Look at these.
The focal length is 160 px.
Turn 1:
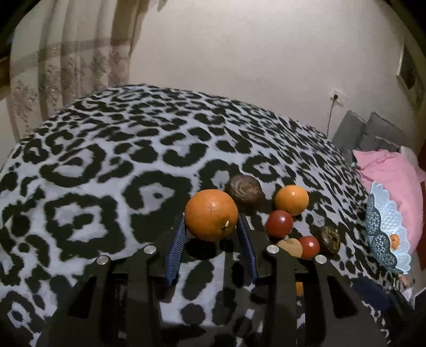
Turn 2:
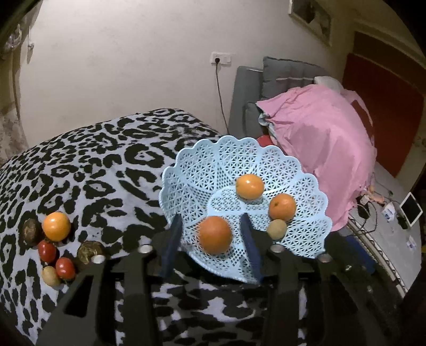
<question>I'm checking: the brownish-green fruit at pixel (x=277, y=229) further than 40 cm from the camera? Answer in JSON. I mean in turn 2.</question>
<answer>{"result": false}</answer>
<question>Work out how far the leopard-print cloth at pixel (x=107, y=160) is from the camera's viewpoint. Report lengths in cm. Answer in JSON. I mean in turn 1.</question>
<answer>{"result_cm": 16.5}</answer>
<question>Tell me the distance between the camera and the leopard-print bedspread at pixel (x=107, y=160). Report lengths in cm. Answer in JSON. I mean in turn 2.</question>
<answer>{"result_cm": 25.8}</answer>
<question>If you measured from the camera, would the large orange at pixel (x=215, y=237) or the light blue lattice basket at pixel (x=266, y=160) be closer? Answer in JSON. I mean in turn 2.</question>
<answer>{"result": "large orange"}</answer>
